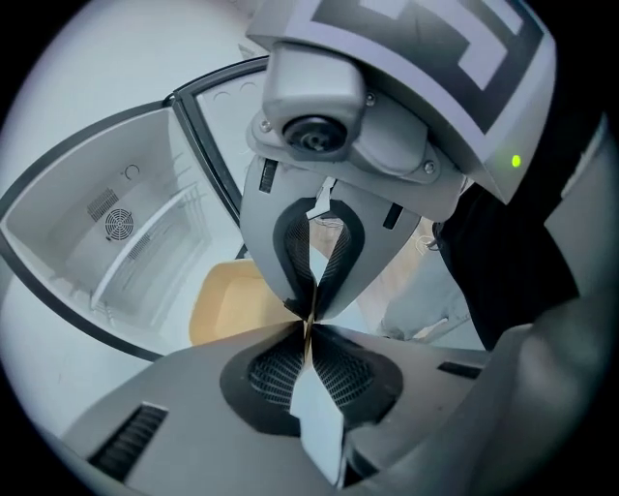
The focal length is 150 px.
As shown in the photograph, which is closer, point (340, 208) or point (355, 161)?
point (355, 161)

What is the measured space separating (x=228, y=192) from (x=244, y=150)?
114 millimetres

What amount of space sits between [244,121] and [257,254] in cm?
31.7

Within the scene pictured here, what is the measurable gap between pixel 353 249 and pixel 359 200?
3.3 cm

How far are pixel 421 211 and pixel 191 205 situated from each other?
0.497m

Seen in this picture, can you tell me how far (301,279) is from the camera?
110mm

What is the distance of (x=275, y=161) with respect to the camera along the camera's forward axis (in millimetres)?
75

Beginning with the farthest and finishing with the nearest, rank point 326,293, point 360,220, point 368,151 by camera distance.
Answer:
point 326,293
point 360,220
point 368,151

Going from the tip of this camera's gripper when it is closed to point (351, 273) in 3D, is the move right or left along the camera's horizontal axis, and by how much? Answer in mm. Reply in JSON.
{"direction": "right", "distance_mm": 21}

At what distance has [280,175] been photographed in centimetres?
7.8

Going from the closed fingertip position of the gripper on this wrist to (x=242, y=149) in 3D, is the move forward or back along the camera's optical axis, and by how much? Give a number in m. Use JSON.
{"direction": "forward", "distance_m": 0.162}

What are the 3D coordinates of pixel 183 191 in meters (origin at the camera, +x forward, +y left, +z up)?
(0.317, 0.356, 0.160)

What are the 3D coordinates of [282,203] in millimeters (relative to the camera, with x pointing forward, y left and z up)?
(85, 16, 27)

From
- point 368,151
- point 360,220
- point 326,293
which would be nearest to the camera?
point 368,151

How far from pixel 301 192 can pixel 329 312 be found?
9.4 cm

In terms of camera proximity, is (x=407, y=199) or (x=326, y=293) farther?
(x=326, y=293)

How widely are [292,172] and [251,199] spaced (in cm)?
3.1

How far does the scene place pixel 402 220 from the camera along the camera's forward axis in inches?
3.06

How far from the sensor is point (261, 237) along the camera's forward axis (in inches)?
3.81

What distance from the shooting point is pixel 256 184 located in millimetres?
82

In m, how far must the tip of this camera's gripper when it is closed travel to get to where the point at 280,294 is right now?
0.036

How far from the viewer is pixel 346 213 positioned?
3.37 inches

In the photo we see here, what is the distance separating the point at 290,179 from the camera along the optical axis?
78mm

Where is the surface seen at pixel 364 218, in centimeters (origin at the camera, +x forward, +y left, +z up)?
(8.3, -3.2, 1.8)

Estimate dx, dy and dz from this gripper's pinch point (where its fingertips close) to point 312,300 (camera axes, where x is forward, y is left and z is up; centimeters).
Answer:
(0.7, 0.6, 1.0)

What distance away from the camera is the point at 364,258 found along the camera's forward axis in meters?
0.094

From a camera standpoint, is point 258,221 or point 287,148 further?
point 258,221
